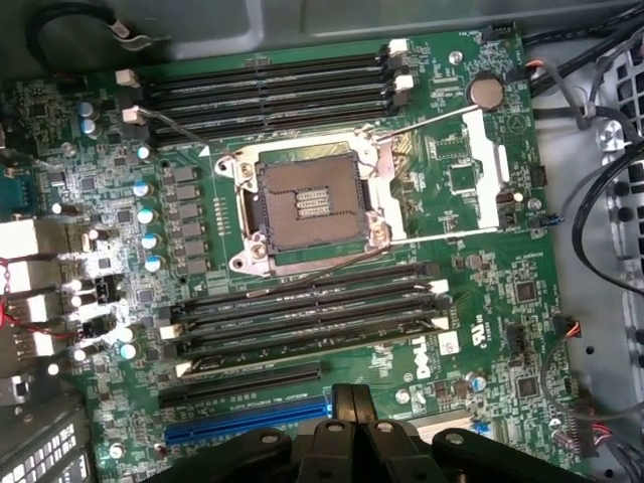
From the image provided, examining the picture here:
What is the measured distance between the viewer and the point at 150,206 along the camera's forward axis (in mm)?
225

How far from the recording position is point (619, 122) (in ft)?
0.827

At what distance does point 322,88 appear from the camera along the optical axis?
23.1 cm

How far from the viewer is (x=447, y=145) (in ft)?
0.789

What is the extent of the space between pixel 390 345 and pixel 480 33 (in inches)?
7.84

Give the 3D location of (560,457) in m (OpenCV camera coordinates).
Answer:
(0.151, 0.133, 0.246)

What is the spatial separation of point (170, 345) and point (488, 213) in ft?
0.579

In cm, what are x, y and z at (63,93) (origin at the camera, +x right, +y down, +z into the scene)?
(-14.6, -8.7, 22.2)

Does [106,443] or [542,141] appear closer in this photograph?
[106,443]

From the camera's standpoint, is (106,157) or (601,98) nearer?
(106,157)

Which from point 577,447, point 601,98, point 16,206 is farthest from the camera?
point 601,98

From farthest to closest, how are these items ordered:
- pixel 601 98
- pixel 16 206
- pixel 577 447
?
pixel 601 98, pixel 577 447, pixel 16 206

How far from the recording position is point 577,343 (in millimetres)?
263

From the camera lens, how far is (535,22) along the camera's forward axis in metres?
0.244

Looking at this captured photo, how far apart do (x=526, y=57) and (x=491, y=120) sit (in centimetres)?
6.2

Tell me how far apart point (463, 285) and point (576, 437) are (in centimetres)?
12.0

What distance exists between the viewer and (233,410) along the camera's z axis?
0.229 m

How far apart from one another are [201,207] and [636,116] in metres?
0.273

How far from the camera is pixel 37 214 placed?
0.219m

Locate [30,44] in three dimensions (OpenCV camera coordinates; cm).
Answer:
(-13.4, -9.3, 18.1)

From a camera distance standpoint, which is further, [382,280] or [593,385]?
[593,385]

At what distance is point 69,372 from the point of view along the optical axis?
0.221 m

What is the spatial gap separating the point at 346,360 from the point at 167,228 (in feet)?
0.425
